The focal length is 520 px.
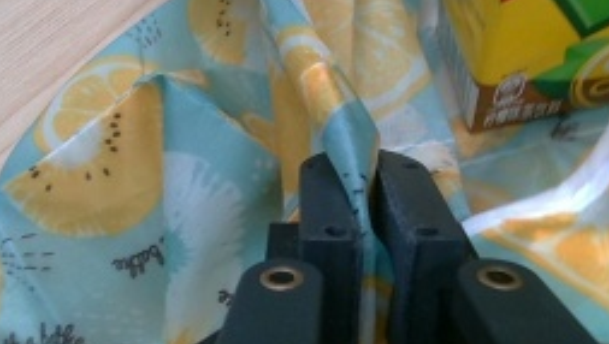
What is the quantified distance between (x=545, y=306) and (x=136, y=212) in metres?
0.084

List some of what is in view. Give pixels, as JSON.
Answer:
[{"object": "bag", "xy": [107, 167]}]

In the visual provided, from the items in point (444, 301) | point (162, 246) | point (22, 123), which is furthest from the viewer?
point (22, 123)

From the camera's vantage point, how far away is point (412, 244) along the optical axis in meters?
0.075

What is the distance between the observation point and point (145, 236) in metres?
0.116

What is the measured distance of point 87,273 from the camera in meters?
0.117

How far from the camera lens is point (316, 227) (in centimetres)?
7.9

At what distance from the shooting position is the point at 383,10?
4.96 inches

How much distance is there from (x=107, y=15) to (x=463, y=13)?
5.41 inches

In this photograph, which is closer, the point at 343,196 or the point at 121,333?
the point at 343,196

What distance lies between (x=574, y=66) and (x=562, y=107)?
1.1cm

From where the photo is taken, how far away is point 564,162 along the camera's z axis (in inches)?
5.14

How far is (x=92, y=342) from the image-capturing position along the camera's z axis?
120mm

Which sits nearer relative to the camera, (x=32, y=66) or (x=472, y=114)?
(x=472, y=114)

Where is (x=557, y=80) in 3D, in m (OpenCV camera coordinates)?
(0.062, -0.023, 0.128)

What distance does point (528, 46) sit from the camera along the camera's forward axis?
11.5 centimetres

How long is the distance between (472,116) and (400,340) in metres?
0.069

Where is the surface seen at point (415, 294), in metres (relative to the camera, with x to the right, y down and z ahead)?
(0.016, 0.018, 0.077)
